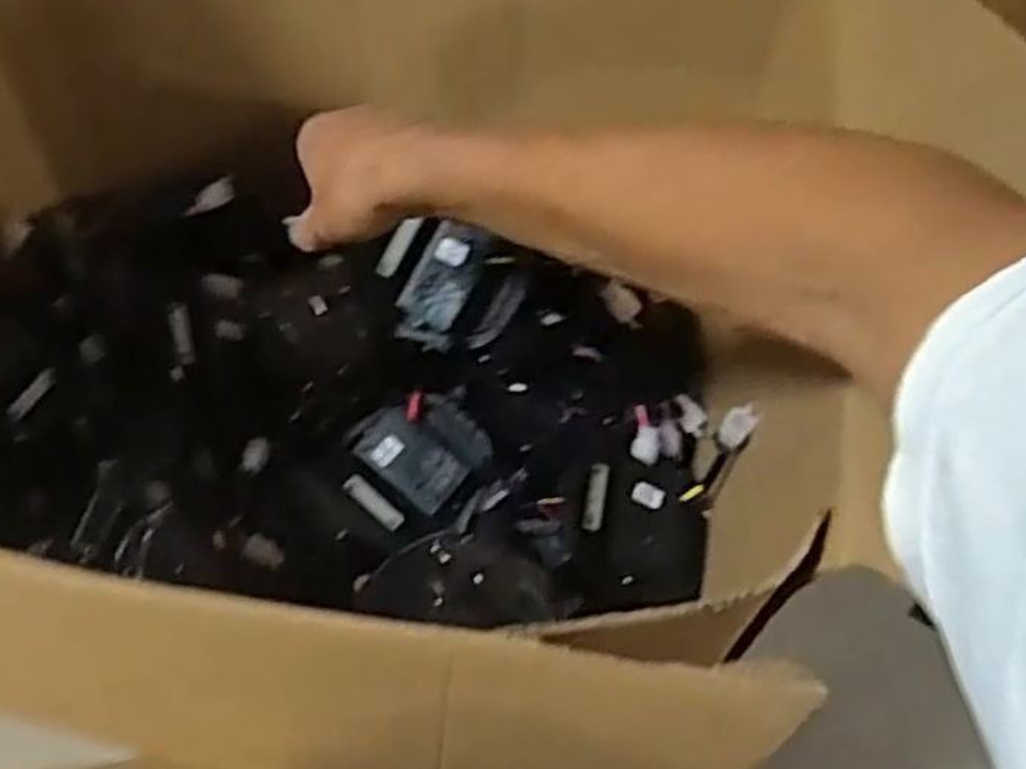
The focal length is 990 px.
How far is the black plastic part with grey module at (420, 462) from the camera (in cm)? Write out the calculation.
Opposite edges: (375, 411), (470, 500)
Physical size ≈ 10.6 cm
Size in the image = √((470 − 375)² + (500 − 411)²) = 130 px
Distance from the camera = focal length × physical size / size in the image = 990 × 10.6 / 130 = 80.7 cm
